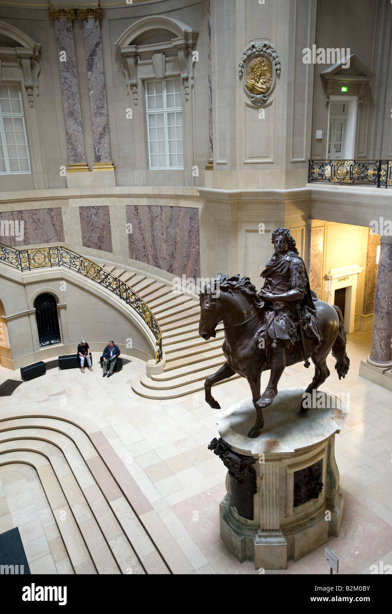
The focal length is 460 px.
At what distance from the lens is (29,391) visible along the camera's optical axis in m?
11.9

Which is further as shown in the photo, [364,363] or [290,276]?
[364,363]

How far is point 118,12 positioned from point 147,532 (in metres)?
14.9

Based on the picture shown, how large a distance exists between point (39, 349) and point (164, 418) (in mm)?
5983

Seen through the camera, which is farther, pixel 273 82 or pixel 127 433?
pixel 273 82

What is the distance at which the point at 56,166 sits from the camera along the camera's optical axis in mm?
15828

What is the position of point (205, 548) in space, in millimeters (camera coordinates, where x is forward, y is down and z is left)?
(6520, 3441, -141)

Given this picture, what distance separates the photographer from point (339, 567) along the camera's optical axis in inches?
239

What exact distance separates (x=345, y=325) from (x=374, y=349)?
323 cm

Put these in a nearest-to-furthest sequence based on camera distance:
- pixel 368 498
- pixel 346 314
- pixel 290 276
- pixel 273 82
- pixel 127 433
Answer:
pixel 290 276 < pixel 368 498 < pixel 127 433 < pixel 273 82 < pixel 346 314

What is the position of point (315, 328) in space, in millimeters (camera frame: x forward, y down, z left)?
(6000, 286, -1565)

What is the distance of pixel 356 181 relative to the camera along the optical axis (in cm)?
1144

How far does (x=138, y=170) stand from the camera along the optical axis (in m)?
15.9

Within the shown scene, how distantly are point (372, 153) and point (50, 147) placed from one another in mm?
10532

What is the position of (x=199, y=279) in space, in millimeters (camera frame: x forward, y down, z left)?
(14555, -863, -119)

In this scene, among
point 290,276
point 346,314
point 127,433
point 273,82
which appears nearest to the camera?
point 290,276

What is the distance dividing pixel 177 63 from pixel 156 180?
3637 mm

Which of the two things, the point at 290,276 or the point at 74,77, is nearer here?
the point at 290,276

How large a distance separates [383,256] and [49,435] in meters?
8.60

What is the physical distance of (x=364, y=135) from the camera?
45.8ft

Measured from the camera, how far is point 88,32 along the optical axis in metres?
14.7

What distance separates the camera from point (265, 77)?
1153 cm

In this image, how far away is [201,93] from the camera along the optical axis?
45.1ft
